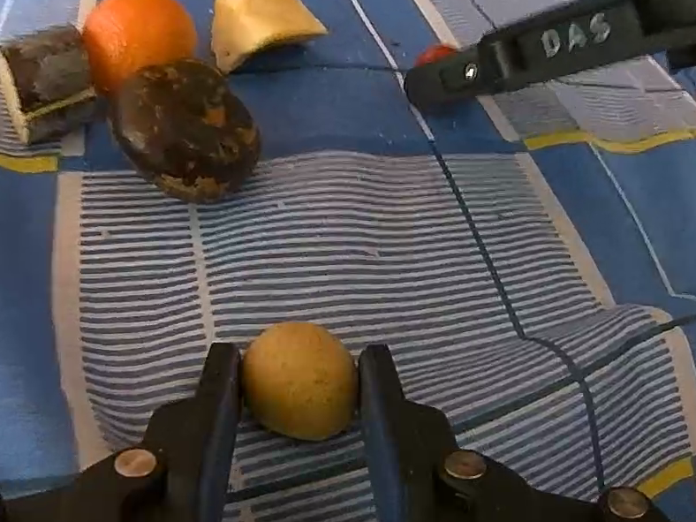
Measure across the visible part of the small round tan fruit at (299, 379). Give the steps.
Real span ≈ 2.7 cm
Edge pixels: (299, 322), (299, 440)
Apparent span = 440 - 322 = 118 px
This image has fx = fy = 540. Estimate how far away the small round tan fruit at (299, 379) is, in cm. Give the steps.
Distance from the camera = focal length × real span / apparent span = 540 × 2.7 / 118 = 12.4 cm
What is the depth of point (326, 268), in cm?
15.9
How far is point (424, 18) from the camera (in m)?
0.26
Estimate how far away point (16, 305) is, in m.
0.12
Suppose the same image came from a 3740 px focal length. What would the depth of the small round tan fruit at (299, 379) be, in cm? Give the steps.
Distance from the camera = focal length × real span / apparent span = 3740 × 2.7 / 118 = 85.6 cm
